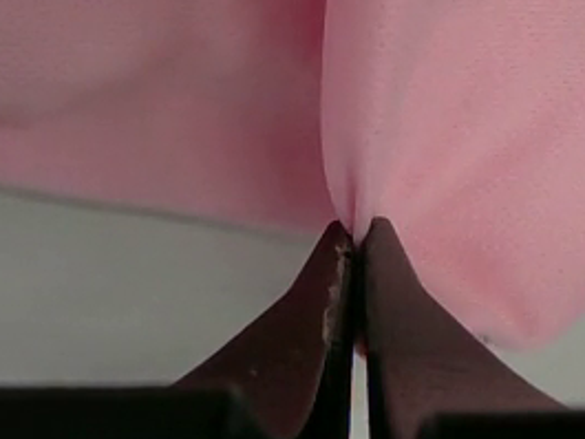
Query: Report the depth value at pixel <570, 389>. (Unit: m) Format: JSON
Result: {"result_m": 0.199}
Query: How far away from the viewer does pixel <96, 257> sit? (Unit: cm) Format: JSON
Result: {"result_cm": 17.3}
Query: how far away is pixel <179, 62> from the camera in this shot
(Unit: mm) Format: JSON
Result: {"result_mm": 155}
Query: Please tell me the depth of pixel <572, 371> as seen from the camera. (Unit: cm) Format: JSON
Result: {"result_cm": 19.7}
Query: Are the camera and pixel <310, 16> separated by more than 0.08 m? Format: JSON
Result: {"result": true}
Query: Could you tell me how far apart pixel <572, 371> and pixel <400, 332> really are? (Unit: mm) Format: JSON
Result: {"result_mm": 117}
